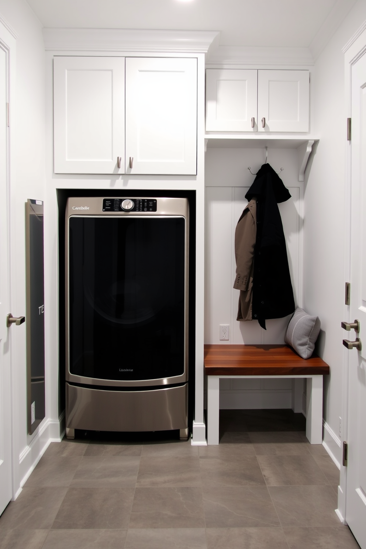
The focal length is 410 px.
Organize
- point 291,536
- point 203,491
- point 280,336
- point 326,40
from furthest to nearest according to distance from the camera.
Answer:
1. point 280,336
2. point 326,40
3. point 203,491
4. point 291,536

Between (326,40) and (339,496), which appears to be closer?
(339,496)

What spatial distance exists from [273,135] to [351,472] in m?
1.99

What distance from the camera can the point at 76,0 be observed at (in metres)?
2.11

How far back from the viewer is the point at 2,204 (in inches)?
73.0

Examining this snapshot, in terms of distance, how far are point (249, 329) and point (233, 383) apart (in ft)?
1.39

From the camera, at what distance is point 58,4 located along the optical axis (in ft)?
7.04

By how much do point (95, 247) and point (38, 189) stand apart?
0.46 meters

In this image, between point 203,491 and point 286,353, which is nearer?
point 203,491

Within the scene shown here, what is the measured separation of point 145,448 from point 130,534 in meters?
0.74

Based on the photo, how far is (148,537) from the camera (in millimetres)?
1728

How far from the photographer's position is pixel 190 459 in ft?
7.73

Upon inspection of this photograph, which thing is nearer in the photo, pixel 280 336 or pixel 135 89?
pixel 135 89

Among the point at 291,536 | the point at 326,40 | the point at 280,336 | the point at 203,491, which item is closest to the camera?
the point at 291,536

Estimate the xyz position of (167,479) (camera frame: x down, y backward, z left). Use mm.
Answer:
(1085, -2158, 81)

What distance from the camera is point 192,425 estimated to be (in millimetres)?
2678

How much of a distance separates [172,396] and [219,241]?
113 centimetres

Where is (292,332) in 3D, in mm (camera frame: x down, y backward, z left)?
(392, -2742, -740)

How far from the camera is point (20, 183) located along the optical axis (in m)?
2.07

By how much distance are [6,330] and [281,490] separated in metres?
1.57

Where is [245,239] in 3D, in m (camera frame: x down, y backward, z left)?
(-0.24, -2.75, -0.42)

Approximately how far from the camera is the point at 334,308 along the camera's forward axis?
240 cm

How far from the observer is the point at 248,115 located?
2.69 m
